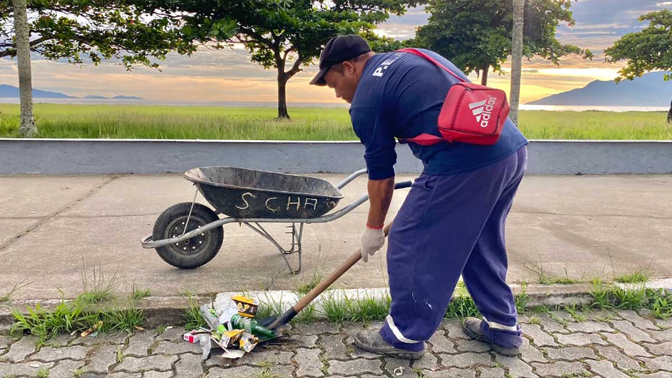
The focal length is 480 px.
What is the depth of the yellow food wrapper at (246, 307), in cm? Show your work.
Endpoints: (232, 296), (255, 316)
True size ≈ 16.5 cm
Apparent size = √((255 − 232)² + (316 − 296)²) = 30 px
Distance = focal length × true size ÷ apparent size = 480 × 16.5 ÷ 30 = 264.0 cm
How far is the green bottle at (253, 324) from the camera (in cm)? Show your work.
Endpoints: (230, 319), (276, 336)
True size ≈ 25.6 cm
Apparent size = √((276 − 230)² + (336 − 319)²) = 49 px
Distance = focal length × true size ÷ apparent size = 480 × 25.6 ÷ 49 = 250.8 cm
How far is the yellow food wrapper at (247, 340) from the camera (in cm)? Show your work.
Endpoints: (253, 334), (242, 350)
True size ≈ 9.5 cm
Apparent size = √((253 − 242)² + (350 − 334)²) = 19 px
Distance = focal length × true size ÷ apparent size = 480 × 9.5 ÷ 19 = 240.0 cm
